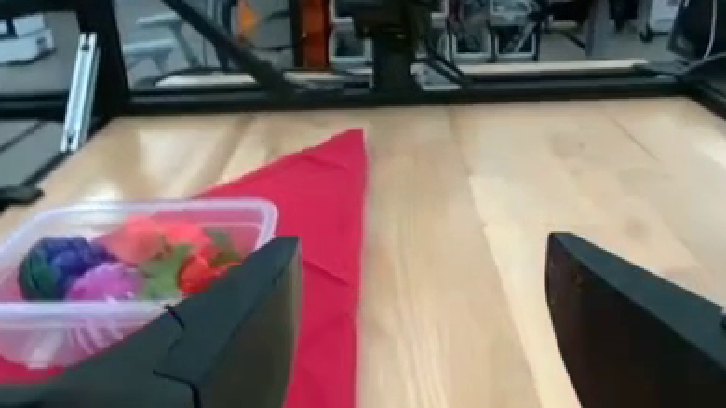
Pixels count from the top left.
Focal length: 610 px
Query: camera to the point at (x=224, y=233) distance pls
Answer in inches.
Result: Approximately 16 inches.
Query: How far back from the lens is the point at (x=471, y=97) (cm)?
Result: Approximately 75 centimeters.
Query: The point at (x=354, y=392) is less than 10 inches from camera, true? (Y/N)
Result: N.
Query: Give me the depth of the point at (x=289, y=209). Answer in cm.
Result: Approximately 51 centimeters.
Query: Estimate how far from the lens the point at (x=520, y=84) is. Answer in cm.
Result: Approximately 76 centimeters.
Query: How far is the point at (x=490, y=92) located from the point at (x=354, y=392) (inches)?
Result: Approximately 20 inches.
